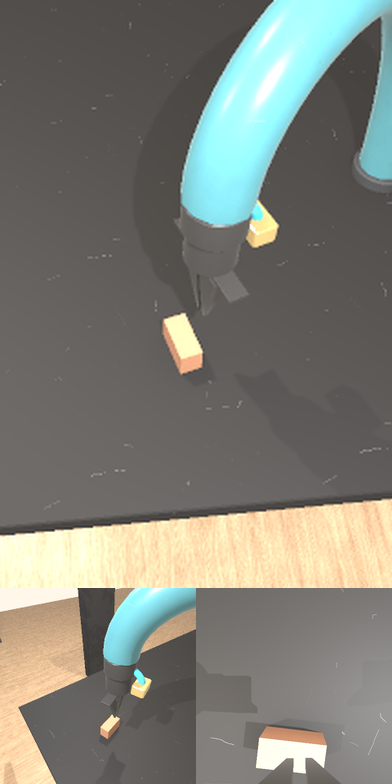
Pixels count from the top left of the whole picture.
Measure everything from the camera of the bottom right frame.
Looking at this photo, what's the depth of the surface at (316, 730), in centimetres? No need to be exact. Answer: Maybe 21 cm.
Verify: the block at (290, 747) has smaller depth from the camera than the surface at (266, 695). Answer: Yes
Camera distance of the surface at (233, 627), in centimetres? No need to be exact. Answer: Somewhere near 20 cm.
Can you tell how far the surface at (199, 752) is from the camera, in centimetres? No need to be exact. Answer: The surface at (199, 752) sits about 21 cm away.
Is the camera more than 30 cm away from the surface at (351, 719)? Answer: No
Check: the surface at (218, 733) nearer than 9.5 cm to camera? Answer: No
